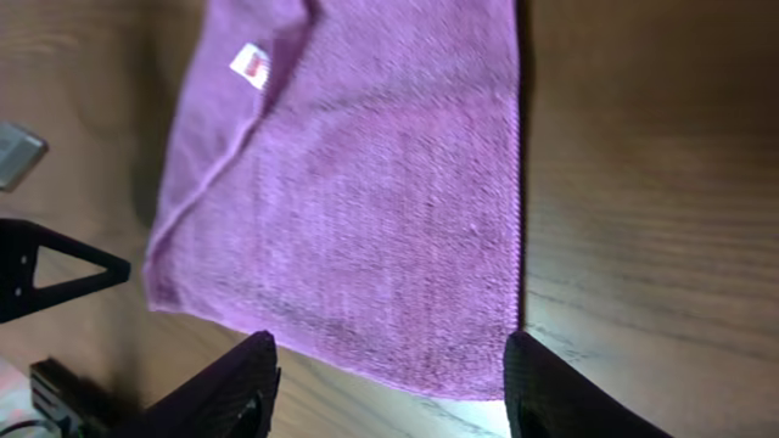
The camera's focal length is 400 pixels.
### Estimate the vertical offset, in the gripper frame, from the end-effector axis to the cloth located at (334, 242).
down by 3.9 centimetres

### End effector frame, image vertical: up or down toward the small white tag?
up

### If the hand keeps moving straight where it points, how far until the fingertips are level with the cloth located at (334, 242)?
approximately 13.4 centimetres

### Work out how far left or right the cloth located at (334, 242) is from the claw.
left by 3.1 centimetres

